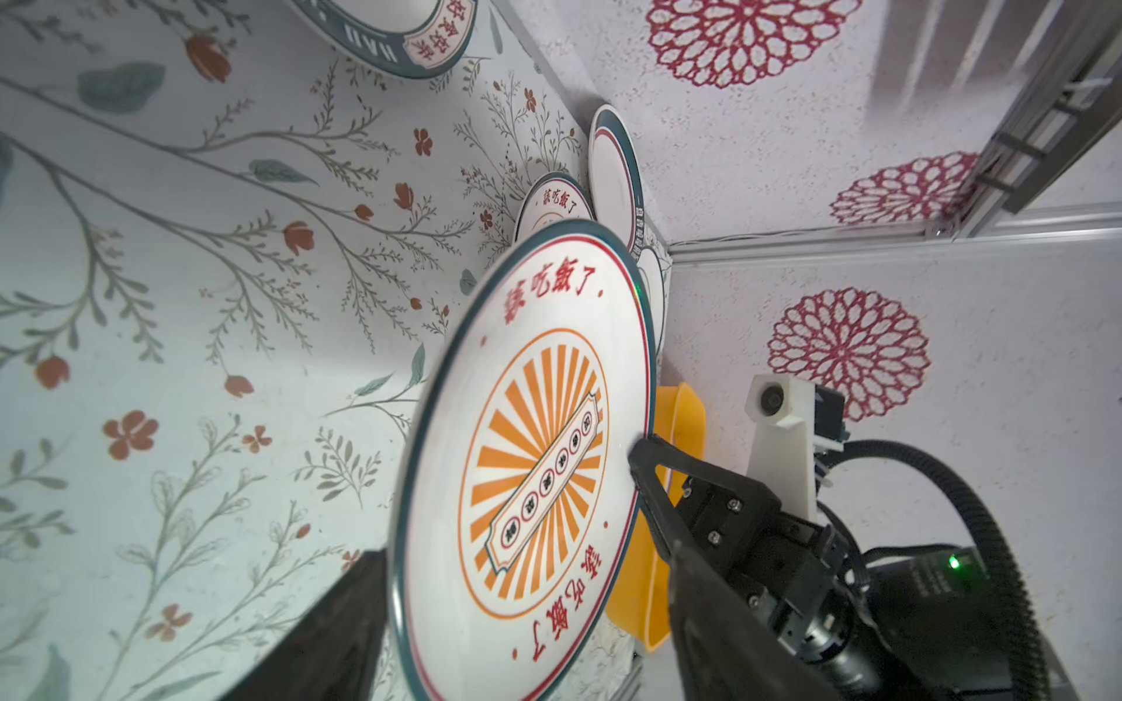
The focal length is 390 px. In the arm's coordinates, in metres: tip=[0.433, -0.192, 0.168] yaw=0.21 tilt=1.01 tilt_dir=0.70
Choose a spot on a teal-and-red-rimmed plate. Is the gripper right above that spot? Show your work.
Teal-and-red-rimmed plate: pixel (516, 490)
Where the gripper would land: (444, 538)
Error right in the picture ≈ 0.045 m
Error up in the picture ≈ -0.004 m
Picture right, in the arm's axes = (cos(yaw), sin(yaw)) = (cos(0.21), sin(0.21)) = (0.978, 0.208)
Picture up, in the arm's axes = (-sin(yaw), cos(yaw)) = (-0.208, 0.978)
Move = error right * picture right + error up * picture up = 0.045 * (0.978, 0.208) + (-0.004) * (-0.208, 0.978) = (0.045, 0.005) m
Goal = tip + move = (0.433, -0.192) + (0.045, 0.005) = (0.478, -0.187) m
Distance to move = sqrt(0.045^2 + 0.005^2) = 0.045 m
Lined up (within 0.02 m)? 0.045 >= 0.02, so no
